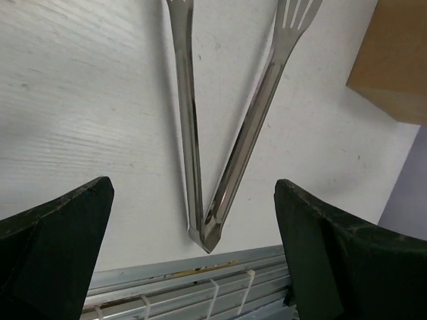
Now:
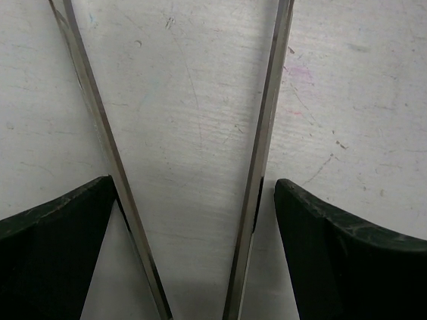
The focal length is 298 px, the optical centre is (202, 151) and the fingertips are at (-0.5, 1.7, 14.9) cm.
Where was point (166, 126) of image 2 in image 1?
[204, 113]
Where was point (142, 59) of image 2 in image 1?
[199, 68]
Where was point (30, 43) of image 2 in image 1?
[134, 45]
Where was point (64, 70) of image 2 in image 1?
[153, 69]
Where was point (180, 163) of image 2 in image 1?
[206, 133]
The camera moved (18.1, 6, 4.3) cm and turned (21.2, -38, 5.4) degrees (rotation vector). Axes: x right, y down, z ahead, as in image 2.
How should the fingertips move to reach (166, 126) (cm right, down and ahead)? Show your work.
Match in image 1: (204, 113)
Lens distortion: small
Corrected for the turn = (204, 113) rotated by (-21.2, 38, -5.4) degrees = (445, 223)
Shift in x = 445 - 166 = 279 px
Pixels from centre = 445 - 202 = 243 px
Depth = (focal length × move right - pixels from centre × move ahead) / shift = (298 × 18.1 - 243 × 4.3) / 279 = (5393.8 - 1044.9) / 279 = 4348.9 / 279 = 15.6 cm
Right of the camera = (x - centre x) × depth / focal length = (166 - 202) × 15.6 / 298 = -1.9 cm
Down from the camera = (y - centre y) × depth / focal length = (126 - 151) × 15.6 / 298 = -1.3 cm
Offset = (right, down, depth) - fingertips = (-1.9, -1.3, 15.6) - (-0.5, 1.7, 14.9) = (-1.4, -3.0, 0.7) cm
Between the fingers? no
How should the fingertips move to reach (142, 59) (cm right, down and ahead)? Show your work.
Match in image 1: (199, 68)
Lens distortion: small
Corrected for the turn = (199, 68) rotated by (-21.2, 38, -5.4) degrees = (423, 168)
Shift in x = 423 - 142 = 281 px
Pixels from centre = 423 - 202 = 221 px
Depth = (focal length × move right - pixels from centre × move ahead) / shift = (298 × 18.1 - 221 × 4.3) / 281 = (5393.8 - 950.3) / 281 = 4443.5 / 281 = 15.8 cm
Right of the camera = (x - centre x) × depth / focal length = (142 - 202) × 15.8 / 298 = -3.2 cm
Down from the camera = (y - centre y) × depth / focal length = (59 - 151) × 15.8 / 298 = -4.9 cm
Offset = (right, down, depth) - fingertips = (-3.2, -4.9, 15.8) - (-0.5, 1.7, 14.9) = (-2.7, -6.6, 0.9) cm
Between the fingers? no
